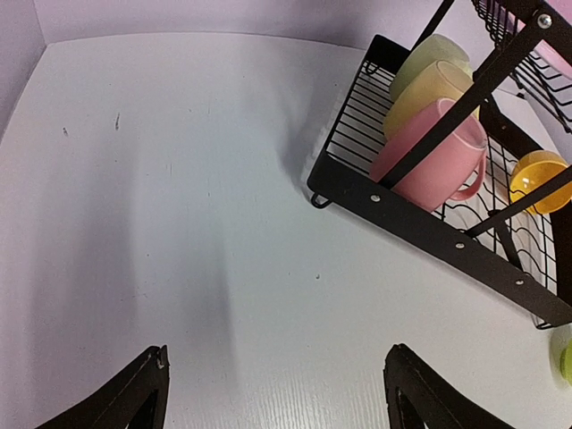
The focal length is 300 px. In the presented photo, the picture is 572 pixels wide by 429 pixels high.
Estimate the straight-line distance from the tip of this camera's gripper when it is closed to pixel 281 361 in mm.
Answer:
146

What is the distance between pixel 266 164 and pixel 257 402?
0.219 metres

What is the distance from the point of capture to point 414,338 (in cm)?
25.4

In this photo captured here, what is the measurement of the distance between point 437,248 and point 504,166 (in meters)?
0.264

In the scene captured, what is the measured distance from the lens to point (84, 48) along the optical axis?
335 millimetres

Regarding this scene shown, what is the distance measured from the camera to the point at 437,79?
252 millimetres

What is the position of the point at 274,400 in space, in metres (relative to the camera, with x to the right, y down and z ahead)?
(-0.002, 0.150, 0.206)

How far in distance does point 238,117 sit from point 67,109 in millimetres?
206

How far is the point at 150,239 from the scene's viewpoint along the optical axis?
0.243 meters

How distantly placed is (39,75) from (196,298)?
368 mm

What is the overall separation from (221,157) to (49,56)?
323 millimetres

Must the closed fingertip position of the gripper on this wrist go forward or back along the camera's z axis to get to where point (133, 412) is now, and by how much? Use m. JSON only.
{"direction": "back", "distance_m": 0.028}

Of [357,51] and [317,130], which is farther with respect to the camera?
[357,51]

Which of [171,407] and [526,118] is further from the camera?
[526,118]

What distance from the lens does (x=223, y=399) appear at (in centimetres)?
19.9

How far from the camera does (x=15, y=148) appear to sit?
24.6 cm

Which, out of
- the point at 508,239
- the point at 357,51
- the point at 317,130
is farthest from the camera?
the point at 357,51

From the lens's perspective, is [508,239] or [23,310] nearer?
[23,310]

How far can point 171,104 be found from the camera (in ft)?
1.037

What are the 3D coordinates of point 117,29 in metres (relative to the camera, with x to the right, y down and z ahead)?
(-0.249, -0.280, 0.371)

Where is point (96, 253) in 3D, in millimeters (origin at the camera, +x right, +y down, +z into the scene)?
(-154, 37, 226)

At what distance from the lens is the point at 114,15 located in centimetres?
34.9

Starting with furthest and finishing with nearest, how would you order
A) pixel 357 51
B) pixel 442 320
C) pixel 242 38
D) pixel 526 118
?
pixel 526 118
pixel 357 51
pixel 242 38
pixel 442 320

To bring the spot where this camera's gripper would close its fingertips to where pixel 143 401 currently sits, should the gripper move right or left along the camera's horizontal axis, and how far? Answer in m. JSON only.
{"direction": "left", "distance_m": 0.040}

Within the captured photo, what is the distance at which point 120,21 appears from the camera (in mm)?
362

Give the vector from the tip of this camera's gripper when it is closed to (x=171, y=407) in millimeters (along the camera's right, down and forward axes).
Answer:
(-80, 96, 93)

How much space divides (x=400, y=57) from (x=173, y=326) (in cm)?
44.8
